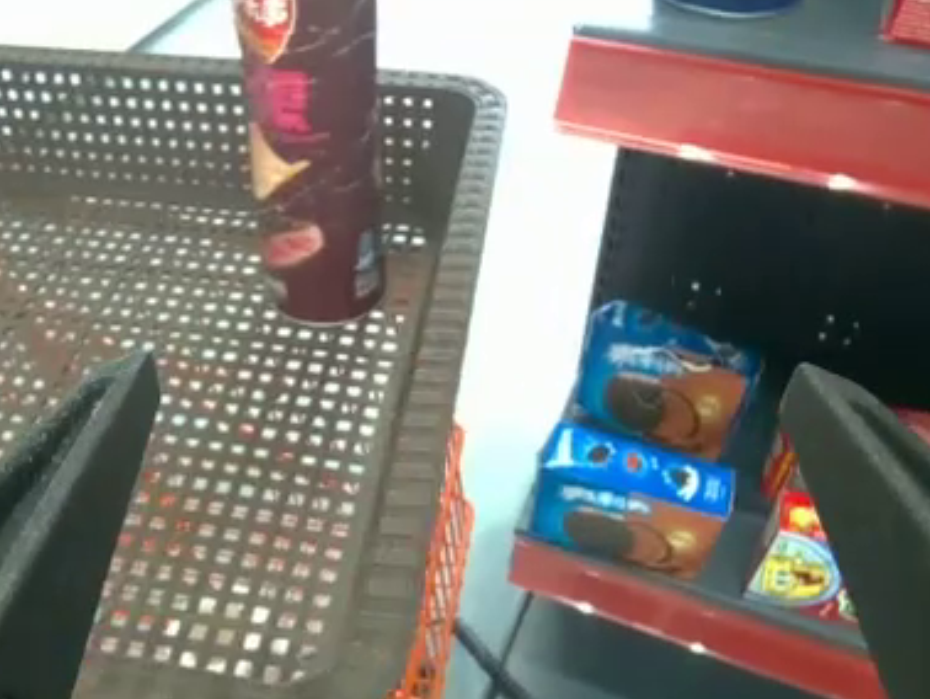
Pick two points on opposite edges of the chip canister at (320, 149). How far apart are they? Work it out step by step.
Actual size ~ 5.2 cm
Endpoints: (252, 152), (375, 148)
Size in the image = sqrt((375 - 252)**2 + (152 - 148)**2) = 123 px
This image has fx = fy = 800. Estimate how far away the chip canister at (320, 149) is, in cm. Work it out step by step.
Depth = focal length * actual size / size in the image = 800 * 5.2 / 123 = 33.8 cm
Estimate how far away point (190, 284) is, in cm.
43.2
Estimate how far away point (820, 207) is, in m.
0.611
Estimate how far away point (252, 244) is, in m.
0.454
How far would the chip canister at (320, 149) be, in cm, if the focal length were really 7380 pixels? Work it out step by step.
Depth = focal length * actual size / size in the image = 7380 * 5.2 / 123 = 312.0 cm
